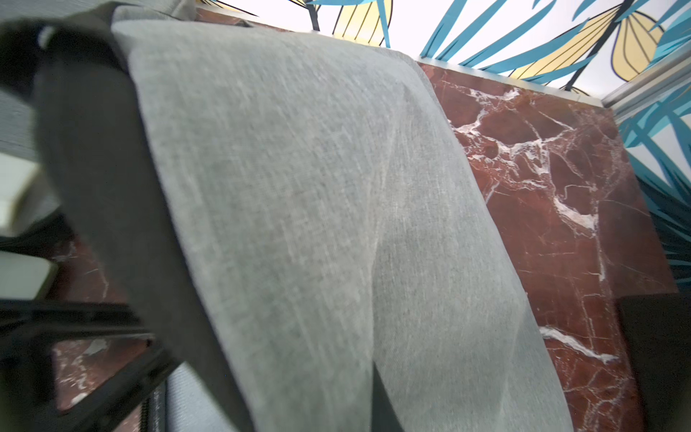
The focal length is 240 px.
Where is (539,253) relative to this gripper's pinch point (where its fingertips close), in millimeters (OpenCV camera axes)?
(236, -7, 191)

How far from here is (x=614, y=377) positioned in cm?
25.5

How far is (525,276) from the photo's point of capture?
0.274 meters

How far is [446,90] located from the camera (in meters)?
0.346

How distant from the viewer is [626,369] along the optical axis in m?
0.260

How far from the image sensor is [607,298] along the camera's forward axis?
0.284 meters

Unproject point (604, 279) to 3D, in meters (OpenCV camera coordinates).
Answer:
(0.320, 0.074, 0.292)

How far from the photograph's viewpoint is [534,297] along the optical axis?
0.267 meters

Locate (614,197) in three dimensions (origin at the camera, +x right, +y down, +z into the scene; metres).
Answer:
(0.385, -0.020, 0.338)

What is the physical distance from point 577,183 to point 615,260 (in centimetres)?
9.9

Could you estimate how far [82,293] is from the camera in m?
0.196

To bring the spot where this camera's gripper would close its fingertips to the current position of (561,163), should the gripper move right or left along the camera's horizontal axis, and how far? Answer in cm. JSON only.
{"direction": "right", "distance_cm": 31.2}

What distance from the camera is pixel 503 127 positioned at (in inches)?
13.51

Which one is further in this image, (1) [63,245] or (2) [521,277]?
(2) [521,277]

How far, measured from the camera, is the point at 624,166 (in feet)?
1.192

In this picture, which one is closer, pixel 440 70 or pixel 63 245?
pixel 63 245

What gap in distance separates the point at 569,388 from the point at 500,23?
425 mm

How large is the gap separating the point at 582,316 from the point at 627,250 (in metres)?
0.126

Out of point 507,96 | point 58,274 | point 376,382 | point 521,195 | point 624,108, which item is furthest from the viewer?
point 624,108

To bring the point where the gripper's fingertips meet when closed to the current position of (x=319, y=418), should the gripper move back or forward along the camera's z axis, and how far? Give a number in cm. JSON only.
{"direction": "back", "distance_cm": 4.1}

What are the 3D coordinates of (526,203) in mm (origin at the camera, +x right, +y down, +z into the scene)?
(238, -12, 308)

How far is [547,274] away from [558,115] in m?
0.246

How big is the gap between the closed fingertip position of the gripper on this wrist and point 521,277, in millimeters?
270

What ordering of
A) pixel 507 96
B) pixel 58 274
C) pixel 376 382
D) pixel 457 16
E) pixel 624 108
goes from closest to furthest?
pixel 376 382
pixel 58 274
pixel 457 16
pixel 507 96
pixel 624 108

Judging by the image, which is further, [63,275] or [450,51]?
[450,51]

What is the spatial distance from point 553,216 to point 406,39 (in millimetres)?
308

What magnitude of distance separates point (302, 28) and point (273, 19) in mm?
42
